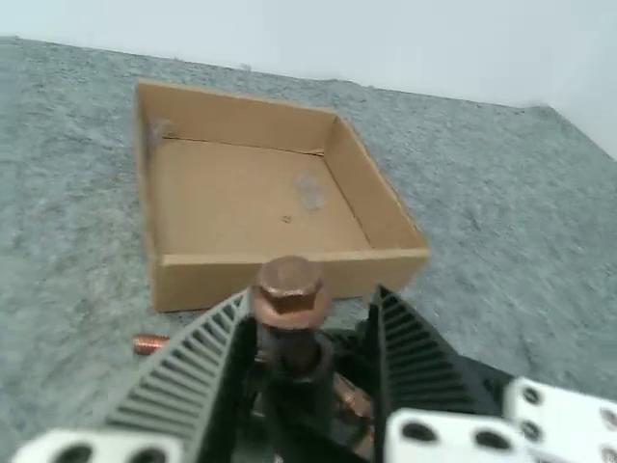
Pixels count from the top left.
Input: Depth to the bolt at (x=289, y=285), please.
Output: 10.5 cm
Input: For my depth test, please say which of the surface at (x=132, y=46) and the surface at (x=218, y=372) is the farther object.
Output: the surface at (x=132, y=46)
Input: How far back from the lens is the surface at (x=259, y=292)?
Output: 10.9 cm
